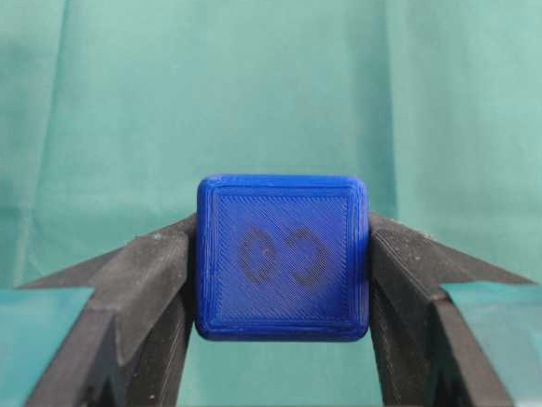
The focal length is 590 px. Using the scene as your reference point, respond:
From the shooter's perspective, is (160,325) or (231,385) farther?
(231,385)

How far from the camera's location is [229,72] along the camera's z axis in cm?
42.2

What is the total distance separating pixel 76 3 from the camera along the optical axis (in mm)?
438

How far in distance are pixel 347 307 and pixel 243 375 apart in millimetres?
235

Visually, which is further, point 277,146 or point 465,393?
point 277,146

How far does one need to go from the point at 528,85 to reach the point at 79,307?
1.329 feet

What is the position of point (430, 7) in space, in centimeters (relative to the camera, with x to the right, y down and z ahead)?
(11.9, -14.6, 44.1)

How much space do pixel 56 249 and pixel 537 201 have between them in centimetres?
31.8

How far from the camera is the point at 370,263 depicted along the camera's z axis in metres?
0.147

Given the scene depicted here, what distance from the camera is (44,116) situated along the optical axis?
0.410m

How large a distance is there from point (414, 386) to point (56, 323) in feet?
0.239

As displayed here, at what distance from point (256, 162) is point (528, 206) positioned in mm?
184

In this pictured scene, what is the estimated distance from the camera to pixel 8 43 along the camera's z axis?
0.427m

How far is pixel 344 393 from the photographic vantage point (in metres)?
0.357

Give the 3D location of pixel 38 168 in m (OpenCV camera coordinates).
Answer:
(-0.156, -0.023, 0.398)

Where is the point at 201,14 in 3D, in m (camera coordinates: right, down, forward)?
(-0.051, -0.139, 0.436)

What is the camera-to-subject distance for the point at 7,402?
84mm

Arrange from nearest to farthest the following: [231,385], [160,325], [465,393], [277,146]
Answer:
[465,393], [160,325], [231,385], [277,146]

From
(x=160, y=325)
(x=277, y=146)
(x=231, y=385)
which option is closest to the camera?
(x=160, y=325)

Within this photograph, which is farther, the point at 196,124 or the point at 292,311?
the point at 196,124

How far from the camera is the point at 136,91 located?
1.367ft

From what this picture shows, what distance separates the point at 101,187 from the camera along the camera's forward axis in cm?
39.5

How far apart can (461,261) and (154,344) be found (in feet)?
0.226
